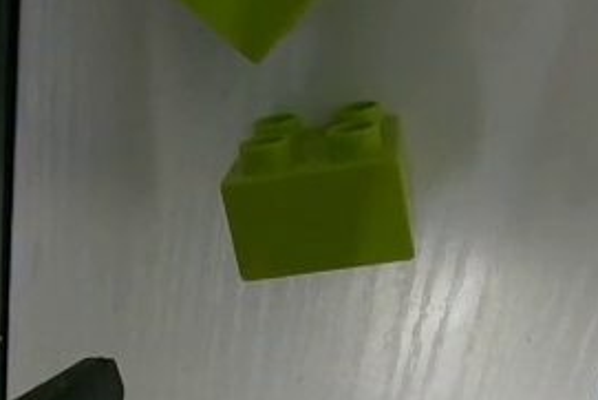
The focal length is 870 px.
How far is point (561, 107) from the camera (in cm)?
17.4
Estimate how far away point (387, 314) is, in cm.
19.2
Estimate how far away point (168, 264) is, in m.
0.189
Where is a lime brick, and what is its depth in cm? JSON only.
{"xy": [316, 197], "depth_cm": 15.0}
